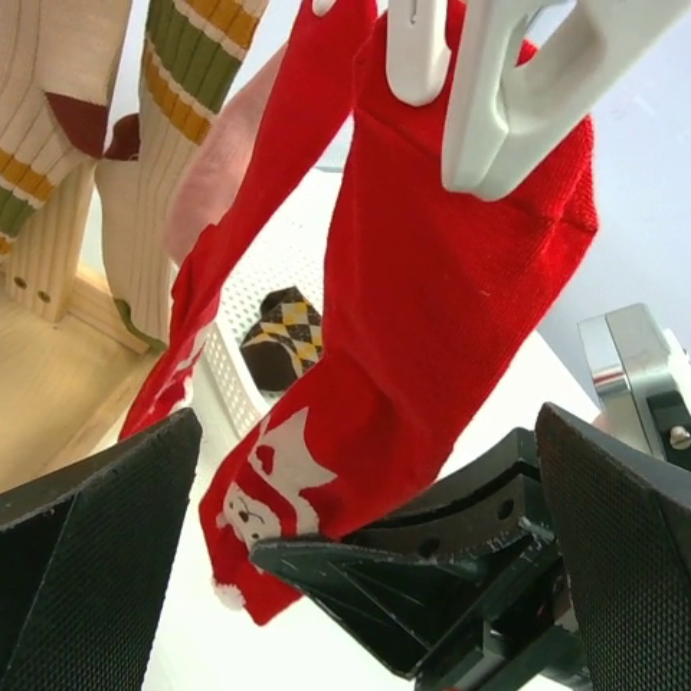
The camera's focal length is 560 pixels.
How far is the small white clip @ (x=416, y=22) beyond where the jaws currently end, along the gripper axis? No need to be exact. -> About 0.05 metres, forward only.
Estimate how far the red sock @ (x=442, y=279) sits to the left or right of the gripper tips. No need to be exact. -> Close to 0.02 metres to the right.
In gripper-forward terms, how far away is the red sock @ (x=442, y=279) from the tips? No need to be exact. -> Looks like 0.02 metres.
How far is the white plastic clip @ (x=513, y=111) in front of your fingers, counting only the gripper's forward direction? No need to be exact. -> 0.02 metres more.
Gripper pointing at the small white clip @ (x=416, y=22) with under 0.04 metres of offset from its axis? Reply YES or NO. -> NO.
The white plastic clip @ (x=513, y=111) — left of the gripper or not? Reply YES or NO. -> NO.
